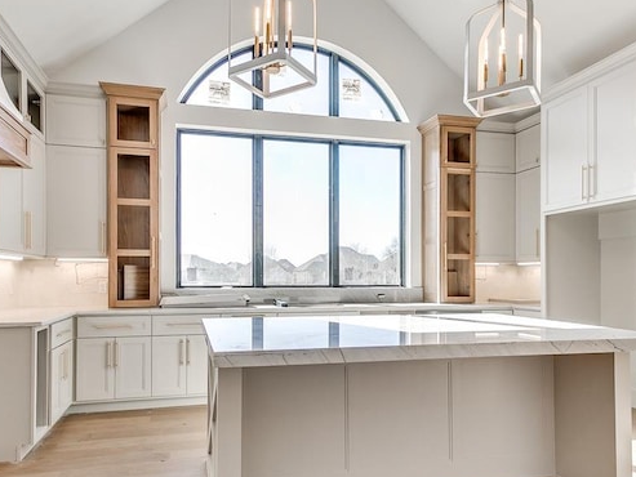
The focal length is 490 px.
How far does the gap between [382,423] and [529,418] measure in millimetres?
859

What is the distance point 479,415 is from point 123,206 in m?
3.53

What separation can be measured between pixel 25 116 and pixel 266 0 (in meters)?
2.53

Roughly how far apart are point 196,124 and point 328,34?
1736 millimetres

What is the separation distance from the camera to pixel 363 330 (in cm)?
231

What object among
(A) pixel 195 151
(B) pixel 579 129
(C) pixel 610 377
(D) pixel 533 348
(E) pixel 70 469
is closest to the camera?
(D) pixel 533 348

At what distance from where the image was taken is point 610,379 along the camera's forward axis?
2.35 m

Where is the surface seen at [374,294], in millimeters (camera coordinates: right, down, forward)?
(597, 596, 5135)

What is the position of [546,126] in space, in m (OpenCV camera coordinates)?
(2.07, -1.01, 4.51)

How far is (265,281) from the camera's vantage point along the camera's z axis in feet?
16.4

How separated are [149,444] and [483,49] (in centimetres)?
309

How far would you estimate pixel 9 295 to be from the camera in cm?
406

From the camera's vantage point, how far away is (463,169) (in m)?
5.18

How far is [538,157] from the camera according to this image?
5.01m

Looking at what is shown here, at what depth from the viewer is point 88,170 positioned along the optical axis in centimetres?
427

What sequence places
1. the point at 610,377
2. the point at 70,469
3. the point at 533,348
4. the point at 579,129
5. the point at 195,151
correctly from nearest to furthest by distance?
the point at 533,348, the point at 610,377, the point at 70,469, the point at 579,129, the point at 195,151

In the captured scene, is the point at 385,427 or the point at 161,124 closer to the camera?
the point at 385,427

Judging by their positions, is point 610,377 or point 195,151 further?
point 195,151

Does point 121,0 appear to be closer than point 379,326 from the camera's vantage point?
No

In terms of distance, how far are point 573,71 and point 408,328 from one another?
3580 mm

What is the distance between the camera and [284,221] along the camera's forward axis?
5118 mm

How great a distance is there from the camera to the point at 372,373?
2.46 metres

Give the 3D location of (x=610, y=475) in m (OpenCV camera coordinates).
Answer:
(1.42, 1.15, 2.33)
